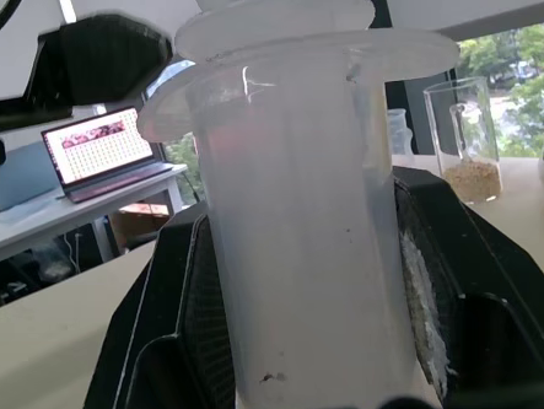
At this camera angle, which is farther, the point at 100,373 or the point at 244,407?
the point at 244,407

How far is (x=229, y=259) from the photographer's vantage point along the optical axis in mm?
83

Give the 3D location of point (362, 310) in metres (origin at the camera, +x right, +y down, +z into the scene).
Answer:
(0.015, 0.017, 0.080)

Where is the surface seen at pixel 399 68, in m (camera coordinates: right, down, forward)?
(0.022, -0.024, 0.083)

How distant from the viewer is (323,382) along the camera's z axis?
8.2 cm

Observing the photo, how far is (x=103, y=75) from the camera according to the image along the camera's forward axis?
0.552 feet

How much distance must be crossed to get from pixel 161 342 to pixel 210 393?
1.2cm

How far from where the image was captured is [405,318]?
84mm

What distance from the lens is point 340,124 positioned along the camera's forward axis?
76mm

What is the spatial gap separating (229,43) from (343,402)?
63 millimetres

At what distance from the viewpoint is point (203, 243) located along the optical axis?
0.269 feet

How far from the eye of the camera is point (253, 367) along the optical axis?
84 mm

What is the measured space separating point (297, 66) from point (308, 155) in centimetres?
1.4

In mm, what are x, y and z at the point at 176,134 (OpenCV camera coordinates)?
(-19, -14, 93)

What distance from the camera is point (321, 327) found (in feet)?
0.260

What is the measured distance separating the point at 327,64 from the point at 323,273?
1.29 inches

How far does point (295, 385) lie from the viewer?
8.2cm
